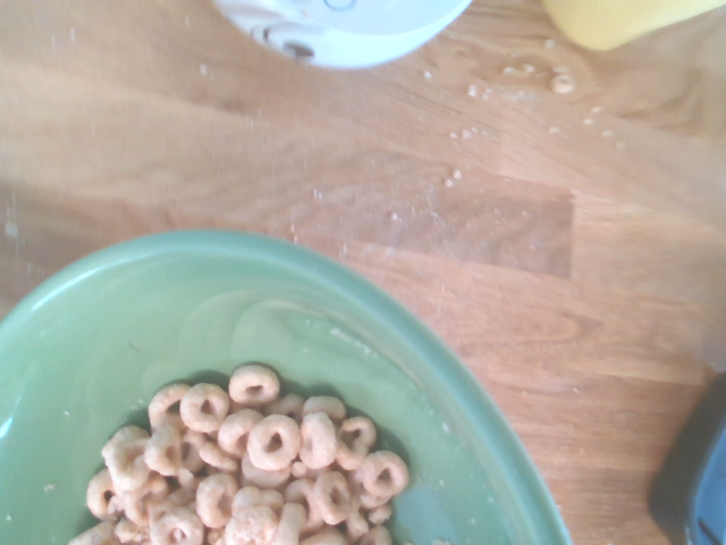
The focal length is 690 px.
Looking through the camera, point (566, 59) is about 15.3 inches away.
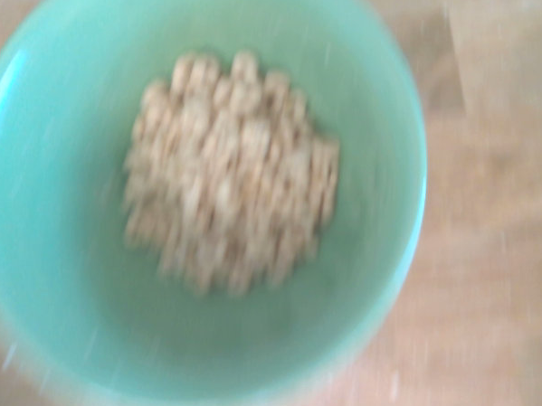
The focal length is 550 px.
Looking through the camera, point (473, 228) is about 9.9 inches away.
